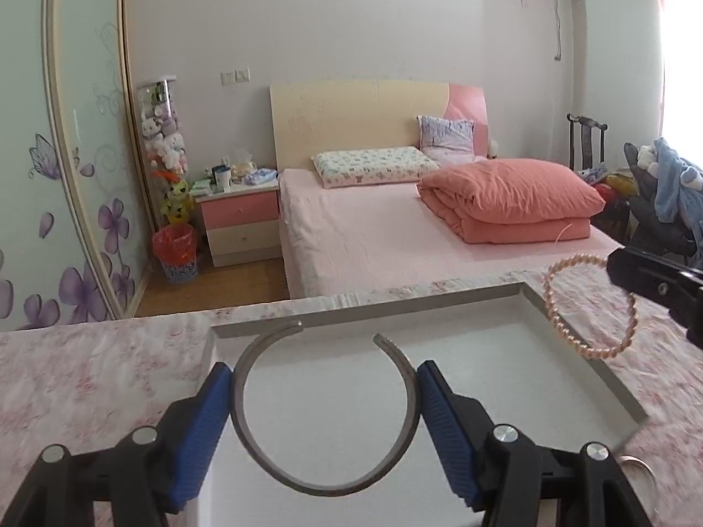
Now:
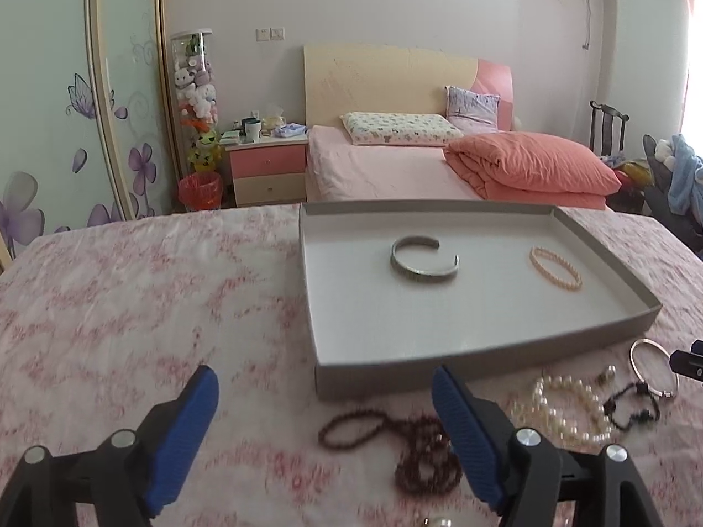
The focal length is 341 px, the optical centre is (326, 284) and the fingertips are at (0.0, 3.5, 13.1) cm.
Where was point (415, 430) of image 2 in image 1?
out of view
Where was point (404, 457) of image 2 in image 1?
out of view
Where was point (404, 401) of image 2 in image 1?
out of view
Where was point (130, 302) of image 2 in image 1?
[56, 437]
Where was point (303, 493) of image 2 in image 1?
out of view
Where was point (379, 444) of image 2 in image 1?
out of view
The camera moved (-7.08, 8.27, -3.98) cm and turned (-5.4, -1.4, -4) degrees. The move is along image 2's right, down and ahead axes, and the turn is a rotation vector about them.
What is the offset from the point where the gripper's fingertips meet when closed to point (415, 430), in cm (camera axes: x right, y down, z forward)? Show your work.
Match in image 1: out of view, so can't triangulate
Estimated depth ~ 17.3 cm
Right of the camera ~ 5.0 cm
Down from the camera ~ 8.1 cm
Offset = (right, down, depth) - fingertips = (5.0, 8.1, 17.3) - (0.0, 3.5, 13.1) = (5.0, 4.6, 4.2) cm
Between the fingers? no
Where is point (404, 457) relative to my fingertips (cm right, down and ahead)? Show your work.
Match in image 1: out of view, so can't triangulate
Estimated depth ~ 16.0 cm
Right of the camera ~ 4.2 cm
Down from the camera ~ 9.1 cm
Offset = (right, down, depth) - fingertips = (4.2, 9.1, 16.0) - (0.0, 3.5, 13.1) = (4.2, 5.6, 2.9) cm
Between the fingers? no
